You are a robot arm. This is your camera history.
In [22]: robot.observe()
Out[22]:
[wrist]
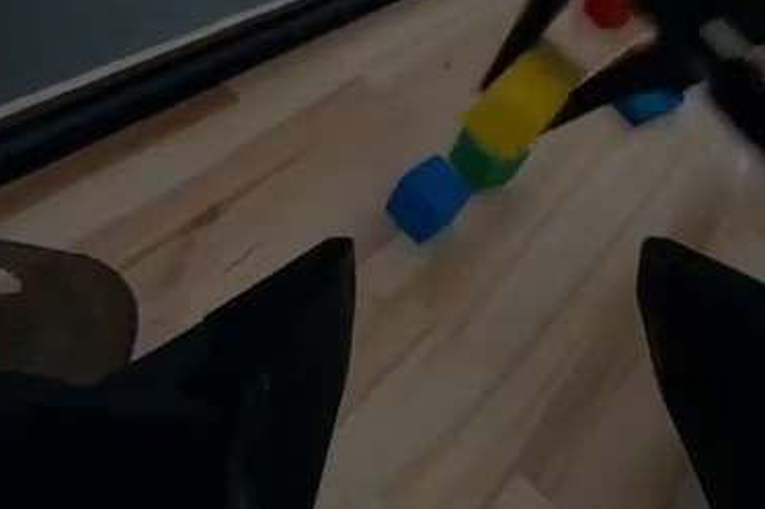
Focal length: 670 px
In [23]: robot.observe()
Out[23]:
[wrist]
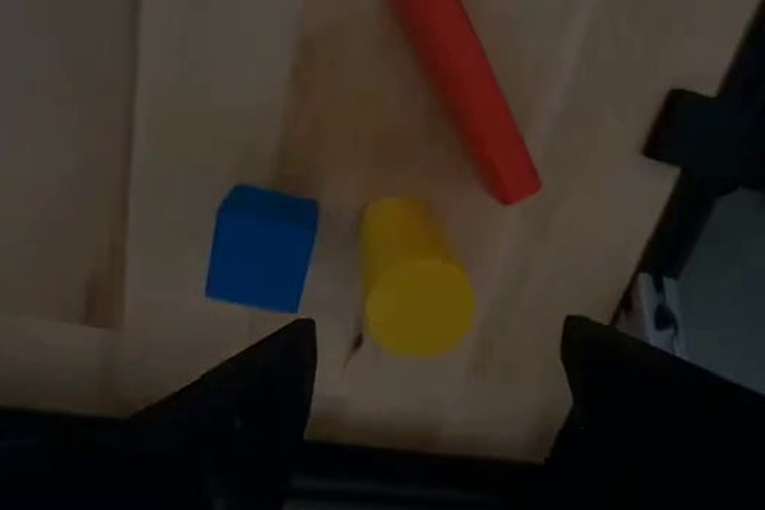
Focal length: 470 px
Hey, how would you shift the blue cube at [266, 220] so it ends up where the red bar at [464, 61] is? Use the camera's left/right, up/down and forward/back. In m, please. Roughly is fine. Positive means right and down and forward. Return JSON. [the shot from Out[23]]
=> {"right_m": 0.06, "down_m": -0.04, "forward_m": -0.01}
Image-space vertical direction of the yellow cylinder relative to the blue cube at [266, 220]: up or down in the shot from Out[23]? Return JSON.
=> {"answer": "down"}
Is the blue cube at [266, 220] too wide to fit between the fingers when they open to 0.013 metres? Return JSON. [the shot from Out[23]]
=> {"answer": true}
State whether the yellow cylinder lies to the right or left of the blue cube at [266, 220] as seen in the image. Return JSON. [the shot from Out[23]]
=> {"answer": "right"}
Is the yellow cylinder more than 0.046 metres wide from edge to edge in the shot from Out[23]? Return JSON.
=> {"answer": false}
